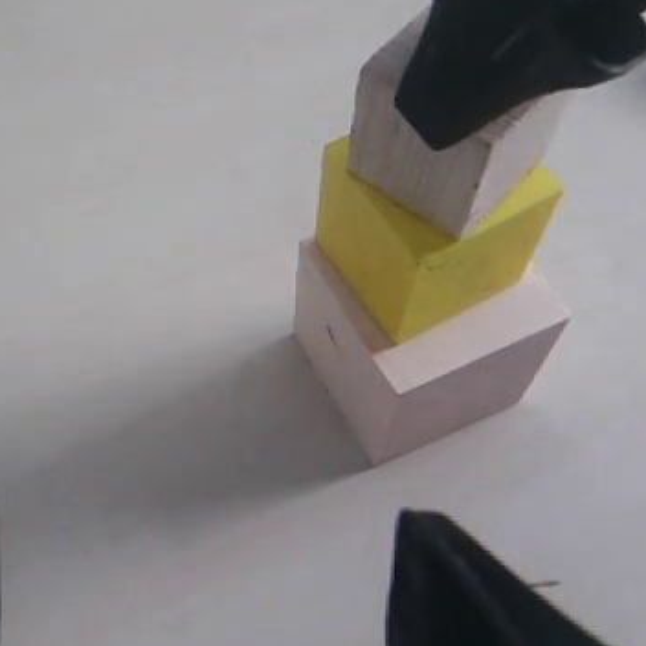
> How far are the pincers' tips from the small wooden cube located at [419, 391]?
About 24.9 centimeters.
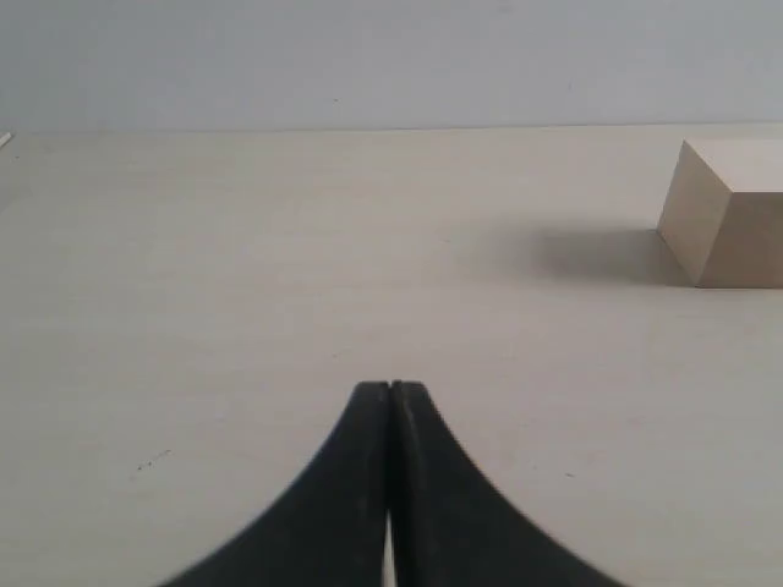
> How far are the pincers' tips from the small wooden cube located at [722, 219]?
About 36.0 centimeters.
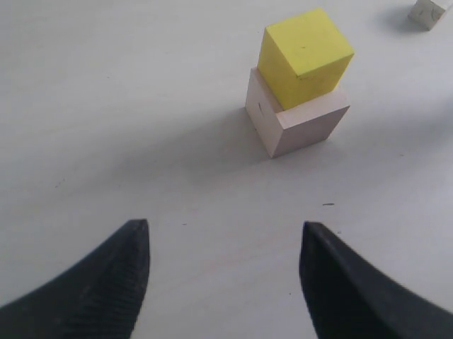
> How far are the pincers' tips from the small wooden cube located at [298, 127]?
About 25.4 centimeters.
